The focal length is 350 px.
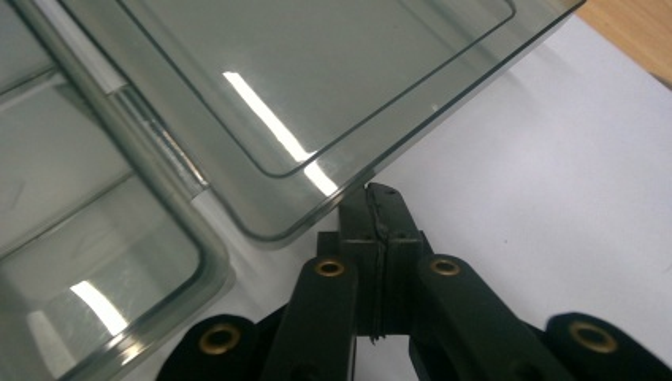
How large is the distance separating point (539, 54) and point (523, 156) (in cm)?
5.4

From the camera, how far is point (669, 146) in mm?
141

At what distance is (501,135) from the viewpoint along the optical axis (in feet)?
0.437

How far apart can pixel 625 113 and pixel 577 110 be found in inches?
0.87

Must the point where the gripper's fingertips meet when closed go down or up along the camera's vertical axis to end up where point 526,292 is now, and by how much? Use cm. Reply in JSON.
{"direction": "down", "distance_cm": 2.7}

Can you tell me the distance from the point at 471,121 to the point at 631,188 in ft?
0.219

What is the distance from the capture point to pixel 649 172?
0.446ft

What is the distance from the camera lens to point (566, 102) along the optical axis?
0.143 metres

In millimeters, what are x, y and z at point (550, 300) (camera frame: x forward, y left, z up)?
(113, -71, -36)

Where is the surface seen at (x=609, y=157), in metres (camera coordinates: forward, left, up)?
(0.136, -0.109, 0.013)

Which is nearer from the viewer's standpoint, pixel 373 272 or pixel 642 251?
pixel 373 272

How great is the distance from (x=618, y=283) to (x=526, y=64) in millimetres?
93

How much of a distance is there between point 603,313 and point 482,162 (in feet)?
0.207

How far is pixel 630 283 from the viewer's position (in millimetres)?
119

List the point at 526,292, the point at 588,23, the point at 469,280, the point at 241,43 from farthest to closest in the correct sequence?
the point at 588,23 > the point at 241,43 > the point at 526,292 > the point at 469,280

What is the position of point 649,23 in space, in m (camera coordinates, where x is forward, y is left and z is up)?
(0.197, -0.179, 0.096)

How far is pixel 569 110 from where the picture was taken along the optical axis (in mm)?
142

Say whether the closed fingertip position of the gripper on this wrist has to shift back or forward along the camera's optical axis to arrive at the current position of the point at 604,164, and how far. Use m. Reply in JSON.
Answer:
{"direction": "forward", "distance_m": 0.022}

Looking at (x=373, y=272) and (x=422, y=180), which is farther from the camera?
(x=422, y=180)

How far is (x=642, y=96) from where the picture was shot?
14.9 centimetres

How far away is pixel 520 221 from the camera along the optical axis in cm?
12.2

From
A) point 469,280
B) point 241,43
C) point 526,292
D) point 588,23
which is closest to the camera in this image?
point 469,280

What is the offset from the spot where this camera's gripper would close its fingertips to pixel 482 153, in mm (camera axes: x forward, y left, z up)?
(17, -47, 21)

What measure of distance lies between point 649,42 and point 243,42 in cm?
22.0

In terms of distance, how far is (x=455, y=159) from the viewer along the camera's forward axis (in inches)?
5.00

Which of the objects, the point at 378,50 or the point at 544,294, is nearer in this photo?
the point at 544,294

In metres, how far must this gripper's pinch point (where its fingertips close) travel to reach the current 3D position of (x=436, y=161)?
0.036
